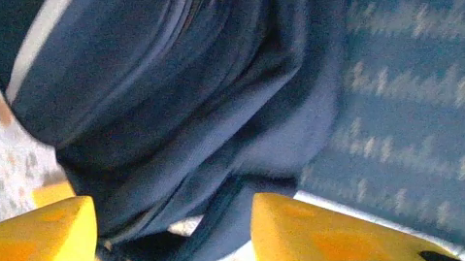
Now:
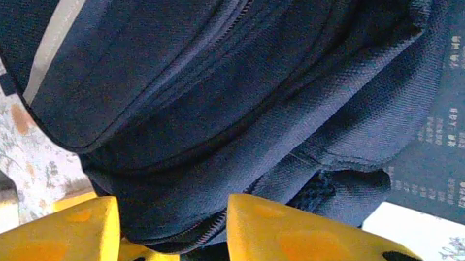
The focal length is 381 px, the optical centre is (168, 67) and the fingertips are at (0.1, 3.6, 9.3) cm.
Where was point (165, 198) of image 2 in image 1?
[117, 193]
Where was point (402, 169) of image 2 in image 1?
[318, 172]
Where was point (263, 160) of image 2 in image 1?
[188, 162]
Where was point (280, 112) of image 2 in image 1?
[201, 123]
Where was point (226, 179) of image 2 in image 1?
[161, 176]
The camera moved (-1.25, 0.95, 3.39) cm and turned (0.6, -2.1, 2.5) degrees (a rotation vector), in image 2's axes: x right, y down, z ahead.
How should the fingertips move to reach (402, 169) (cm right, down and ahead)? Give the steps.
In image 1: (318, 172)
Lens distortion: small
Corrected for the turn = (318, 172) rotated by (-0.6, 2.1, -2.5) degrees = (339, 171)
Disparity in x = 339 − 402 = -63 px
Pixels from centre = 339 − 168 = 171 px
Depth = (focal length × move right − pixels from centre × move ahead) / disparity = (381 × (-1.25) − 171 × 3.39) / (-63) = (-476.25 − 579.69) / (-63) = -1055.94 / (-63) = 16.8 cm
Right of the camera ≈ 10.5 cm
Down from the camera ≈ 4.6 cm
From the fingertips = (right, down, depth) − fingertips = (10.5, 4.6, 16.8) − (0.1, 3.6, 9.3) = (10.4, 1.0, 7.5) cm
Between the fingers? no
